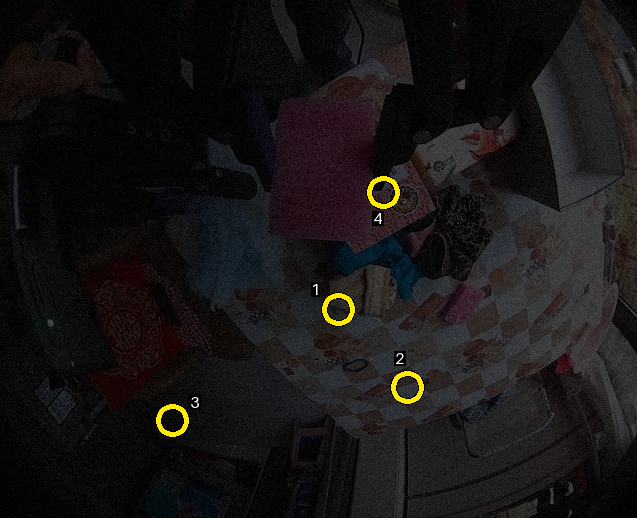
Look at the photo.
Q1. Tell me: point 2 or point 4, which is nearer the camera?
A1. point 4

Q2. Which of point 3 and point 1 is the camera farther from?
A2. point 3

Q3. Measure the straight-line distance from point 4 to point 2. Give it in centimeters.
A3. about 47.4 centimeters

